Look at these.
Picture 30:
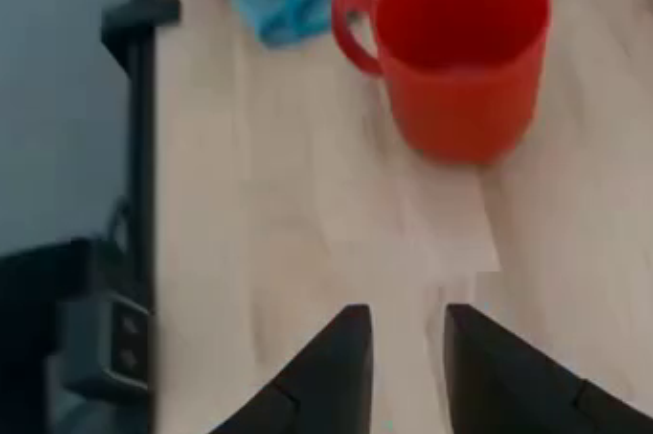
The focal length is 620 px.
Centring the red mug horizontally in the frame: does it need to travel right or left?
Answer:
Left
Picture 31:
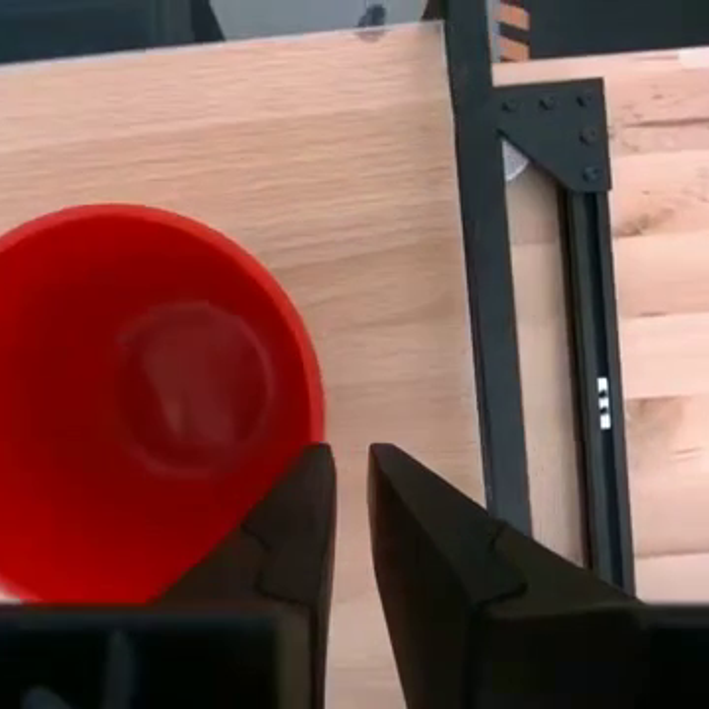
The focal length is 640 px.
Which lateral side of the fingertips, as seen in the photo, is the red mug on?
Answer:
Left
